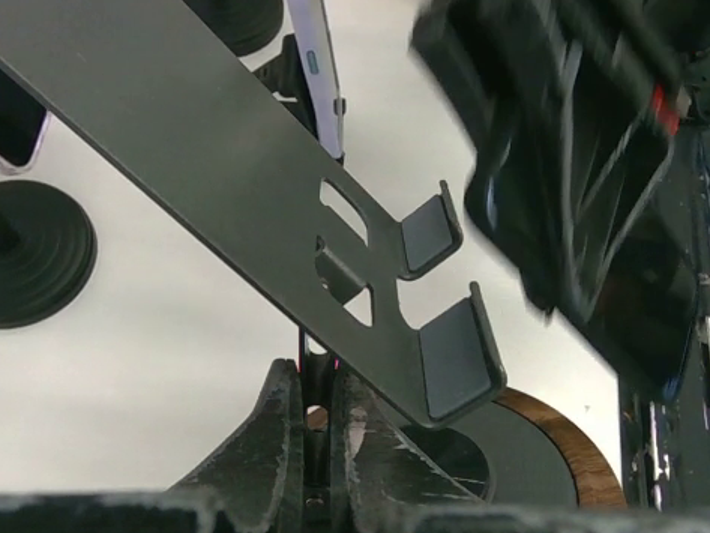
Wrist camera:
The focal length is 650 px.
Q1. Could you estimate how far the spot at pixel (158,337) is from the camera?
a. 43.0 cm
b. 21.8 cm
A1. a

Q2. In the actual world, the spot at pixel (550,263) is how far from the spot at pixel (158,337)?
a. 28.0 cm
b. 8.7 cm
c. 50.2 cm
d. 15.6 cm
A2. a

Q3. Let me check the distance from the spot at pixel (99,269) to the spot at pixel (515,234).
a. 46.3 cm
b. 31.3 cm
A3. b

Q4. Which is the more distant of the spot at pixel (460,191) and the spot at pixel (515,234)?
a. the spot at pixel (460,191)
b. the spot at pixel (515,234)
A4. a

